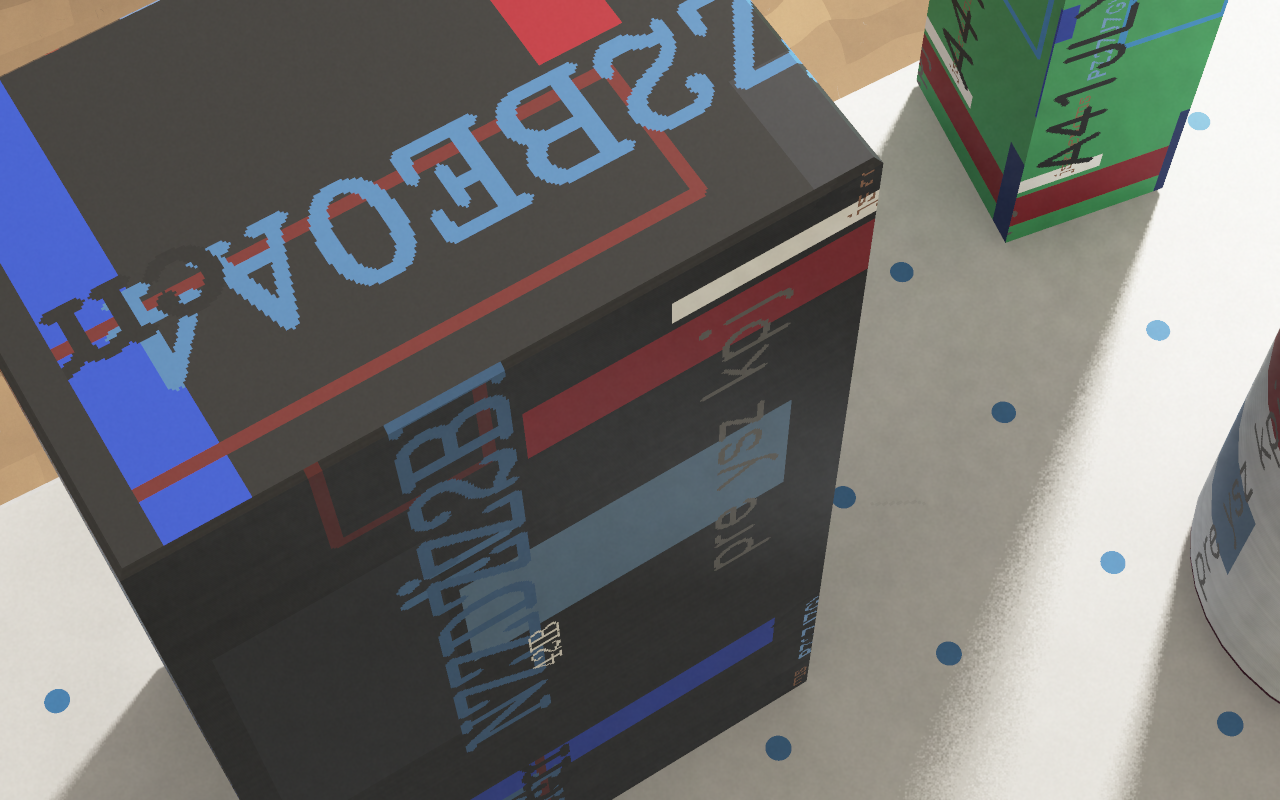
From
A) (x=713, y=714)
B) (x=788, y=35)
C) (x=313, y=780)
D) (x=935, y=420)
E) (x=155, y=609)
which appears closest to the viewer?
(x=155, y=609)

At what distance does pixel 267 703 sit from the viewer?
0.880 feet

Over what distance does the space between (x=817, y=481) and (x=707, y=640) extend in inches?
1.58

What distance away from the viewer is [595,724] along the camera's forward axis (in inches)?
13.51

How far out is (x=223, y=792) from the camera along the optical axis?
382 millimetres

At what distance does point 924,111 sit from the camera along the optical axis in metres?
0.445

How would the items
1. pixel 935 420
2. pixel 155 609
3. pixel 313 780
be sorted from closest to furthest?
1. pixel 155 609
2. pixel 313 780
3. pixel 935 420

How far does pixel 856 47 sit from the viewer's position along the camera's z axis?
1.303m

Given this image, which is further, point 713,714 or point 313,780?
point 713,714

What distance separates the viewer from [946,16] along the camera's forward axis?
1.374 ft

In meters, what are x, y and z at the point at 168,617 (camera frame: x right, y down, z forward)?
(-0.050, 0.023, 0.236)

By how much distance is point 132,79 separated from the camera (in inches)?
9.93

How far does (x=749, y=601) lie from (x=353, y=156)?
0.387ft

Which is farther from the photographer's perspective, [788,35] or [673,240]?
[788,35]

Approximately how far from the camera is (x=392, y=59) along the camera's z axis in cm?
25.3

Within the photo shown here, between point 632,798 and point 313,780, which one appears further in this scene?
point 632,798

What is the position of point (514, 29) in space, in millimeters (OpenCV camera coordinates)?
(-14, -42, 255)

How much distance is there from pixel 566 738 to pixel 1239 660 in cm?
12.2

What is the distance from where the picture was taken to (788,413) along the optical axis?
28.8 cm

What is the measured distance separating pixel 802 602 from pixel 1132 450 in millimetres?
89

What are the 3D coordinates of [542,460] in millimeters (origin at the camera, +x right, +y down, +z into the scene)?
(-11, 7, 258)

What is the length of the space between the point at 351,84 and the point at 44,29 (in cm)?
112.6

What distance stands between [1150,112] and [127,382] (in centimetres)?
23.2
